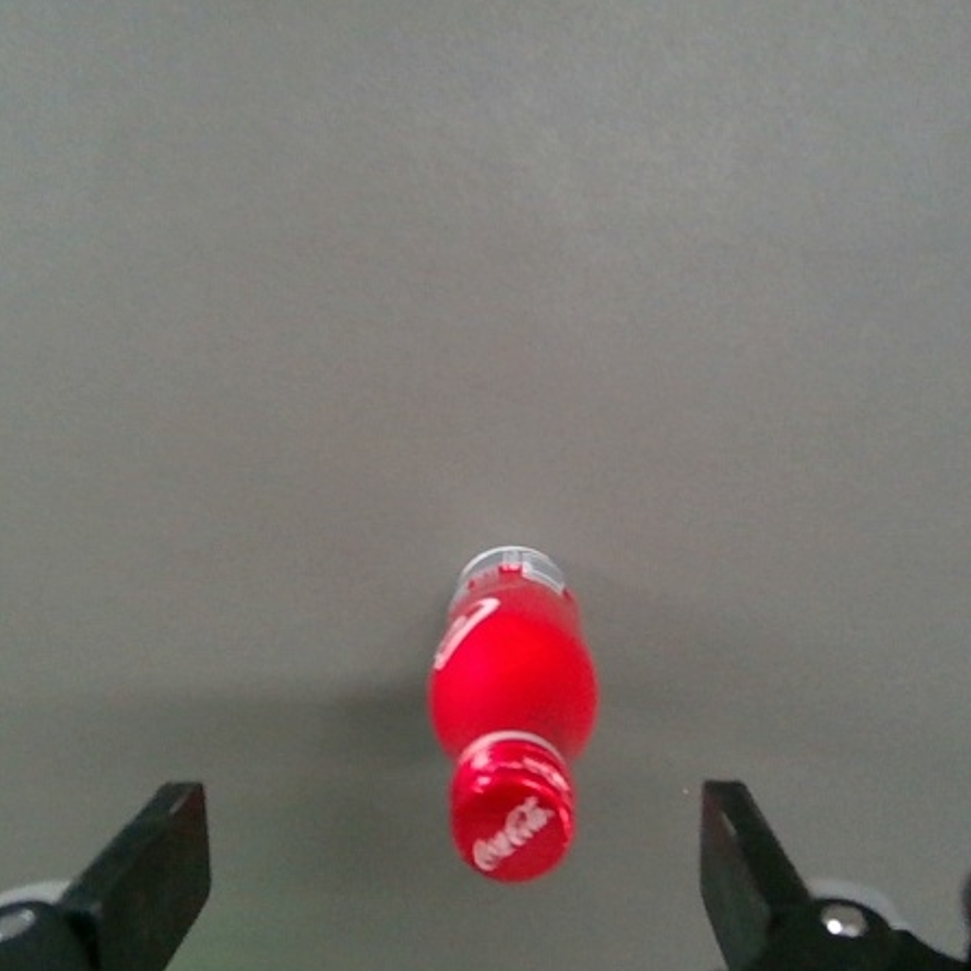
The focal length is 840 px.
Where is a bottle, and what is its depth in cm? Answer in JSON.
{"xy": [514, 693], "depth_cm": 21.3}
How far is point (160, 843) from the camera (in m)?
0.124
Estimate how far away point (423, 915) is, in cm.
38.4
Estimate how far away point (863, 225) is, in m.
0.342
